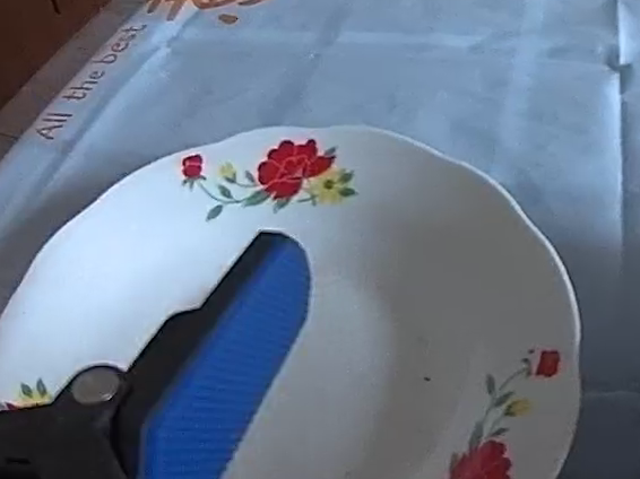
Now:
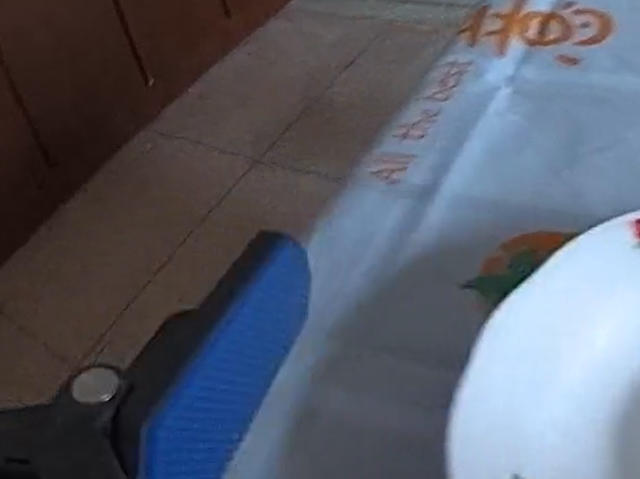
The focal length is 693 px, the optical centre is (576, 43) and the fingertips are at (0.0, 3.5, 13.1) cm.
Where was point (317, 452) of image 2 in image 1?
out of view
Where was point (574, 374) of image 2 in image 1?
[111, 301]
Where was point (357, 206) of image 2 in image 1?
[17, 161]
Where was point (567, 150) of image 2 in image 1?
[192, 102]
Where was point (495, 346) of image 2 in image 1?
[40, 273]
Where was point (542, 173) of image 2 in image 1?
[164, 124]
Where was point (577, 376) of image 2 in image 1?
[113, 303]
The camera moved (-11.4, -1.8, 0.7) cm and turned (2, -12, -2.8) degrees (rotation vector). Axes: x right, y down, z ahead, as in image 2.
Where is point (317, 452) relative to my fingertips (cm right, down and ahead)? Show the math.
Match in image 1: out of view, so can't triangulate
Depth ≈ 18.0 cm
Right of the camera ≈ -8.2 cm
Down from the camera ≈ 12.9 cm
Offset = (right, down, depth) - fingertips = (-8.2, 12.9, 18.0) - (0.0, 3.5, 13.1) = (-8.2, 9.4, 4.9) cm
If I closed now, would that point be between the fingertips? no
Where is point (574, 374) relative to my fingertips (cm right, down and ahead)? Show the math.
Match in image 1: (111, 301)
Lens distortion: too large to triangulate
Depth ≈ 19.3 cm
Right of the camera ≈ 0.0 cm
Down from the camera ≈ 10.0 cm
Offset = (right, down, depth) - fingertips = (0.0, 10.0, 19.3) - (0.0, 3.5, 13.1) = (0.0, 6.5, 6.2) cm
If I closed now, would that point be between the fingertips? no
